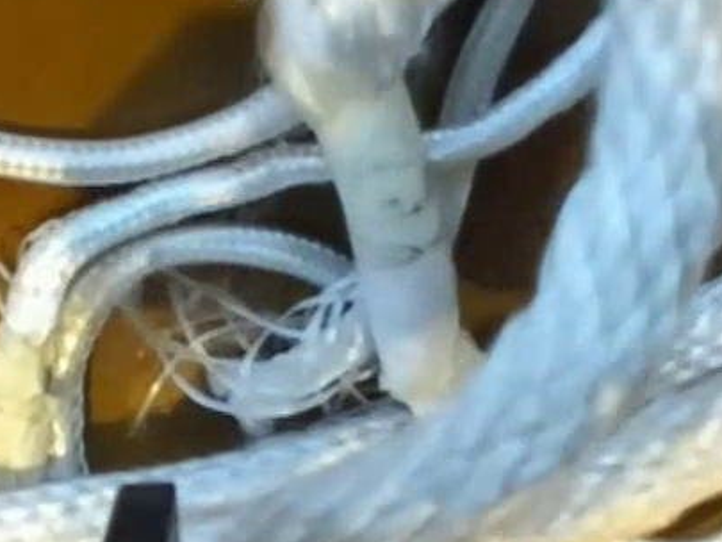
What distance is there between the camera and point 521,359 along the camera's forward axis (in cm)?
16.6

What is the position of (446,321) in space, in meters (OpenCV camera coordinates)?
(0.012, 0.007, 0.183)

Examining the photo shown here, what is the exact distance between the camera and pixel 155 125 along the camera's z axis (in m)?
0.174

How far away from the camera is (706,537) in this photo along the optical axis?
218 mm

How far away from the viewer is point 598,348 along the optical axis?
16.2cm

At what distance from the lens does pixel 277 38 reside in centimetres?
15.9

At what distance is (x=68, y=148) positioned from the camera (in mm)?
173

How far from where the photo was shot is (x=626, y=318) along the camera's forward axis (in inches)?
6.30

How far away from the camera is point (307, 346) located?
0.188 meters

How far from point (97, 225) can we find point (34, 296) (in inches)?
0.53

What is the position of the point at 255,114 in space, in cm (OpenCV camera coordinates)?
(-1.4, -2.0, 17.3)

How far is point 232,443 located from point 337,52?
2.66 inches

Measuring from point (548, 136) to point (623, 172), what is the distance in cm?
2.7

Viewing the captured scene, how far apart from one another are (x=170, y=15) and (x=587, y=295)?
0.206 ft

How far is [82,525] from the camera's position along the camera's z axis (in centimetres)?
18.8

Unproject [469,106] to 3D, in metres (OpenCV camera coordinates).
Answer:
(0.014, -0.022, 0.179)

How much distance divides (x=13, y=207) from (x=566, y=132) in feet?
0.250

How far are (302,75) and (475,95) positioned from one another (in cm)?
2.8
